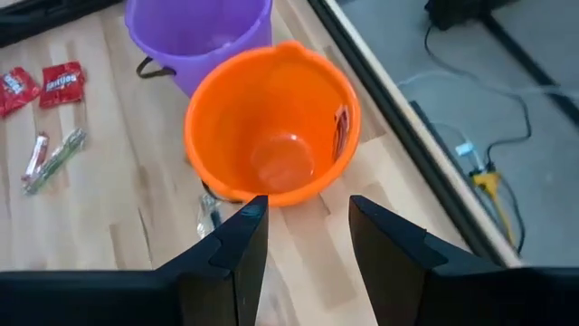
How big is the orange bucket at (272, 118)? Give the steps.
Real span ≈ 16.4 cm
Opposite edges: (193, 166), (351, 87)
Span in the image = √((351 - 193)² + (166 - 87)²) = 177 px
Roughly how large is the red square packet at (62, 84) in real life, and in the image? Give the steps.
Real span ≈ 7.2 cm
Opposite edges: (42, 89), (84, 79)
Span in the image = √((84 - 42)² + (89 - 79)²) = 43 px
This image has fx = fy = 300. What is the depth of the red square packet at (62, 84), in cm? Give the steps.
Depth = focal length · real span / span in the image = 300 · 7.2 / 43 = 50.2 cm
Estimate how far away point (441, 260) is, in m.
0.061
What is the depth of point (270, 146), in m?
0.394
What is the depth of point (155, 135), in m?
0.437
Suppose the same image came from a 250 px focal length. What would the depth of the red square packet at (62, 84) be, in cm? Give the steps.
Depth = focal length · real span / span in the image = 250 · 7.2 / 43 = 41.9 cm
